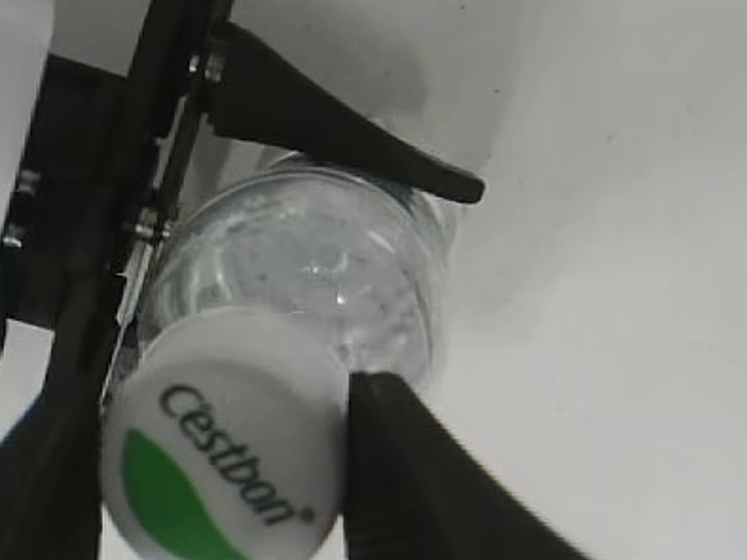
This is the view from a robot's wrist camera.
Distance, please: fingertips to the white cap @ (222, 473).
0.4 cm
